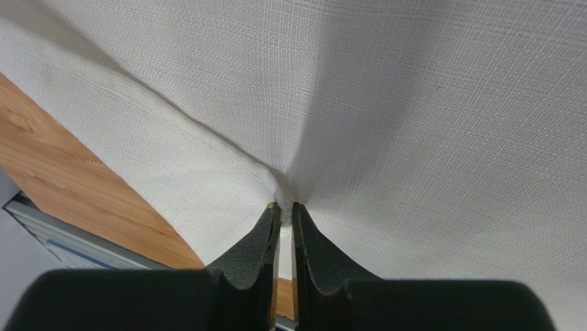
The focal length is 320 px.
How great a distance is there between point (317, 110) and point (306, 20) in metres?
0.031

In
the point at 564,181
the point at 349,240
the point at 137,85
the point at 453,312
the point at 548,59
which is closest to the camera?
the point at 453,312

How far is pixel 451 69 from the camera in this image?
0.278 ft

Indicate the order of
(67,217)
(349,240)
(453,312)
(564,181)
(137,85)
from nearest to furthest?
(453,312)
(564,181)
(137,85)
(349,240)
(67,217)

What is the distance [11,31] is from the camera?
4.77 inches

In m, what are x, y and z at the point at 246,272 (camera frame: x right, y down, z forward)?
(-0.011, 0.024, 0.073)

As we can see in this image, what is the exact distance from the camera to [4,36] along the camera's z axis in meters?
0.123

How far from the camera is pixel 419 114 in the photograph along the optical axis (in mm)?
98

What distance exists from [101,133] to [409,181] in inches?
5.46

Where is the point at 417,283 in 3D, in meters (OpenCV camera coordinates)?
(0.013, 0.012, 0.033)

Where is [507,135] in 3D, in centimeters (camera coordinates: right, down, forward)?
(6.2, -0.9, 9.3)

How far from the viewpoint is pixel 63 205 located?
0.935ft

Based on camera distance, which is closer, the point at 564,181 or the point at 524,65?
the point at 524,65

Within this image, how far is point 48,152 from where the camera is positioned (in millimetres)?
209

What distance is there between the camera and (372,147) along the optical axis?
11.3 centimetres

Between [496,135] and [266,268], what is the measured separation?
76mm

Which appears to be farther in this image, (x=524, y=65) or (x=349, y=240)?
(x=349, y=240)

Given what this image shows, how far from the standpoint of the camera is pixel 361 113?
10.4 centimetres

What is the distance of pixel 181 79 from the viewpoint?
0.389 feet

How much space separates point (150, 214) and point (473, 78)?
0.715 feet

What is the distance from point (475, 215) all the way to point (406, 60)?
2.76 inches

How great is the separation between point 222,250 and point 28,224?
0.325 m

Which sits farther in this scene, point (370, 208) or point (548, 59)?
point (370, 208)
